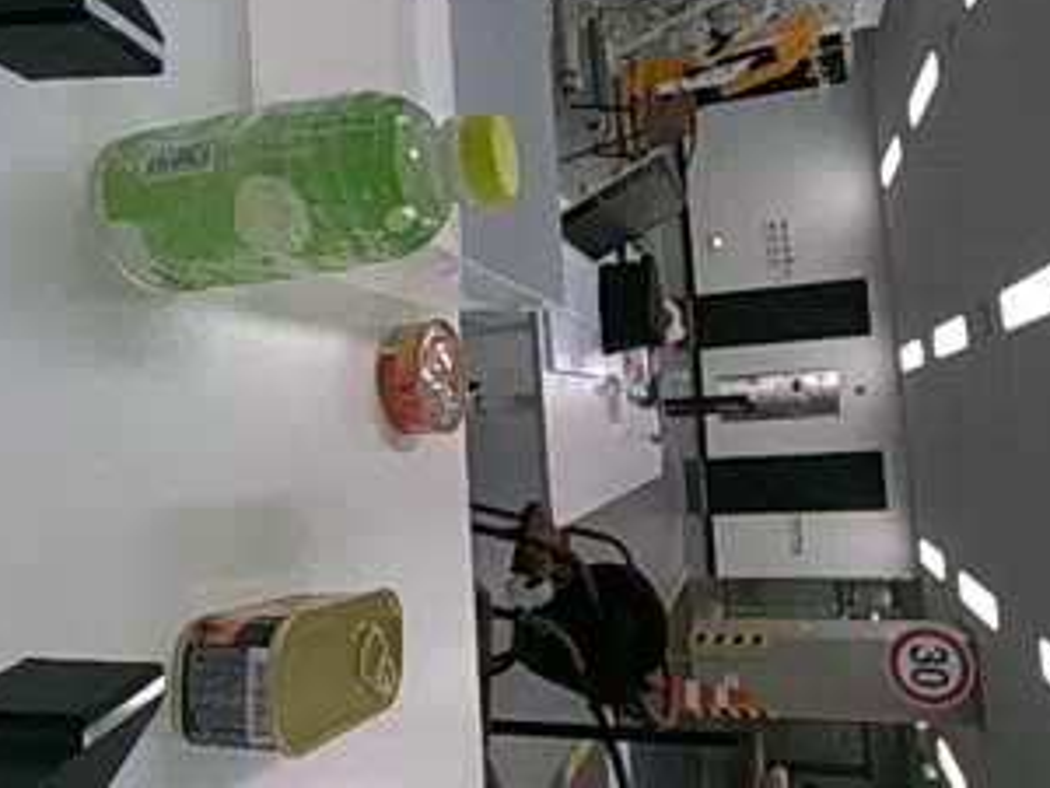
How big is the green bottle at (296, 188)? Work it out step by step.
Actual span ~ 15.2 cm
Endpoints: (104, 216), (516, 158)
Span in the image = sqrt((516 - 104)**2 + (216 - 158)**2) = 416 px
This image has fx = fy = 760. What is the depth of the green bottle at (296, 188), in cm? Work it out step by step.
Distance = focal length * actual span / span in the image = 760 * 15.2 / 416 = 27.8 cm
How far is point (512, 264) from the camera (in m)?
0.622
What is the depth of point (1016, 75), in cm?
480.1
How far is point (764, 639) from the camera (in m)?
7.026
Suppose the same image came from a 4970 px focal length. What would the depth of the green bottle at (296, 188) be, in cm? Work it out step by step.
Distance = focal length * actual span / span in the image = 4970 * 15.2 / 416 = 181.6 cm
